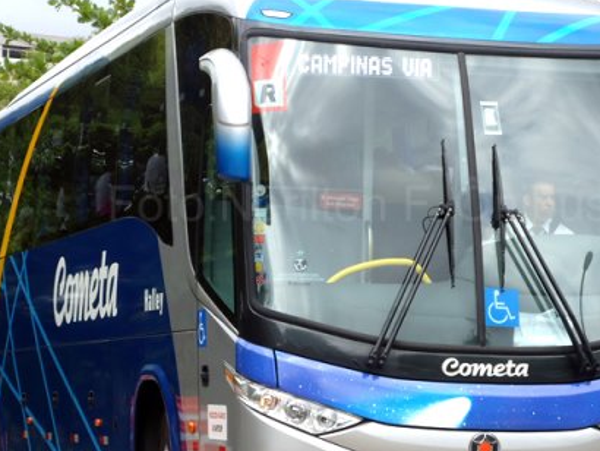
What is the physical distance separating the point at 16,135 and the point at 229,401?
301 inches

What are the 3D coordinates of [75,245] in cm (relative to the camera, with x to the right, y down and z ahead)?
(-171, 15, 1527)

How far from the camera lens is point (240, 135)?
35.0ft

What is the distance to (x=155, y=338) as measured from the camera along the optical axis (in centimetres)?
1285

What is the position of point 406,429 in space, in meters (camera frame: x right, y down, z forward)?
(0.57, 1.10, 10.73)

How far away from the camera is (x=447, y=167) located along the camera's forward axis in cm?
1130

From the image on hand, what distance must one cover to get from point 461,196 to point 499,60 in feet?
3.14

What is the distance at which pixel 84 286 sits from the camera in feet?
48.6

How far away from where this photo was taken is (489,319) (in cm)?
1102

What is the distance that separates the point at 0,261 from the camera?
18.1 metres

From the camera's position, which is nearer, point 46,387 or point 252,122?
point 252,122

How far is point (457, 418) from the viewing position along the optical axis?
10.8 meters

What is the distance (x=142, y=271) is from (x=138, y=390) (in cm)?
79

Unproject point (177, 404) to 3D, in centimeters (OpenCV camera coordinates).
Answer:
(-75, 109, 1222)

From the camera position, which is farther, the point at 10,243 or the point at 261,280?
the point at 10,243

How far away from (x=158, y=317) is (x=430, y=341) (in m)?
2.46

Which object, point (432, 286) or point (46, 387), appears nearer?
point (432, 286)

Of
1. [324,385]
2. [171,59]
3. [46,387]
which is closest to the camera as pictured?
[324,385]

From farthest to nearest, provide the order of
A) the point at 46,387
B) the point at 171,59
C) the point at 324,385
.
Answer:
the point at 46,387 > the point at 171,59 > the point at 324,385

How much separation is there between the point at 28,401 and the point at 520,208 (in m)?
6.84

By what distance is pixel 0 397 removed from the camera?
18.1 metres

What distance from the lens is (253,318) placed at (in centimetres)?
1092

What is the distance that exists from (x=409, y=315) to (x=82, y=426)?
4686 millimetres
